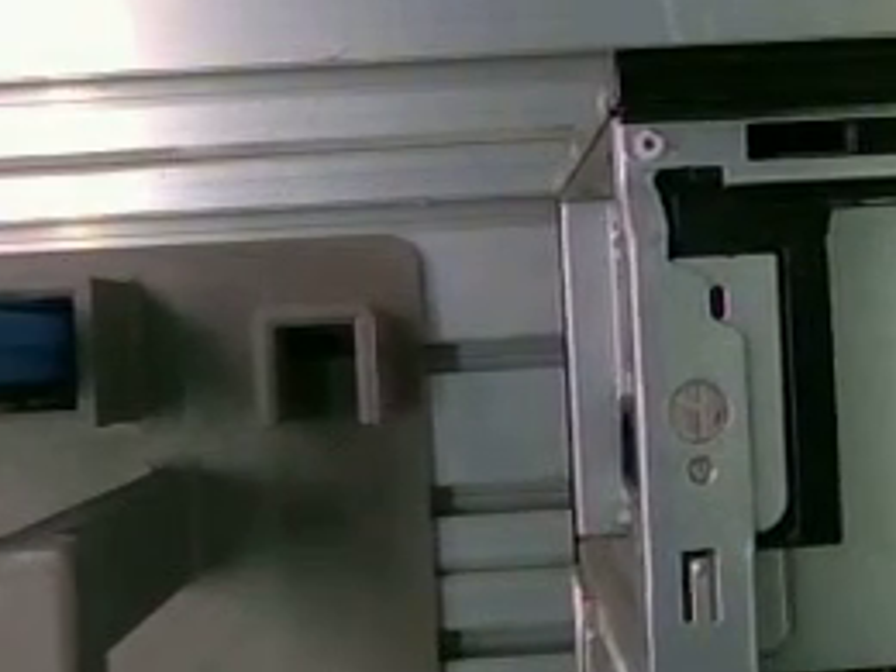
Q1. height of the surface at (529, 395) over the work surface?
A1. Its height is 0 millimetres.

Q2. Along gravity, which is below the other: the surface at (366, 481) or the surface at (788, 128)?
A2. It's the surface at (366, 481).

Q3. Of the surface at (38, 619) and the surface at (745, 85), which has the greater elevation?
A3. It's the surface at (745, 85).

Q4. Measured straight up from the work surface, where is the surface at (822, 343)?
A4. Its height is 168 millimetres.

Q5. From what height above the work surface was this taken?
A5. It's 381 millimetres up.

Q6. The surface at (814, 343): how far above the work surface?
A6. Its height is 169 millimetres.

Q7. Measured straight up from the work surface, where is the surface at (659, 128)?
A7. It's 168 millimetres up.

